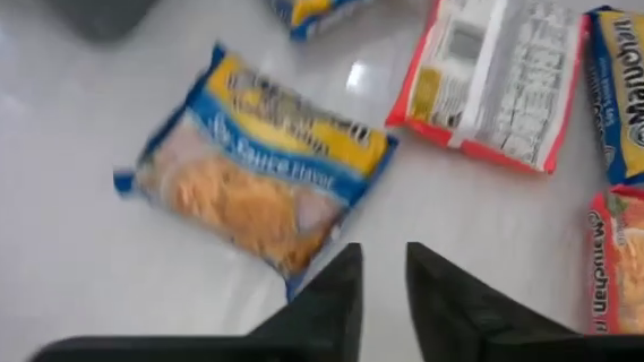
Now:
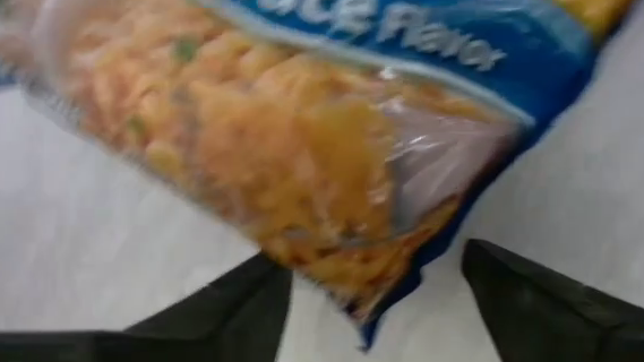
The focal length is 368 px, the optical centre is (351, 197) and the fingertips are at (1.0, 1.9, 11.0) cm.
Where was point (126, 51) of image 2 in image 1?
[201, 180]
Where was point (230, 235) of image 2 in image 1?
[226, 248]
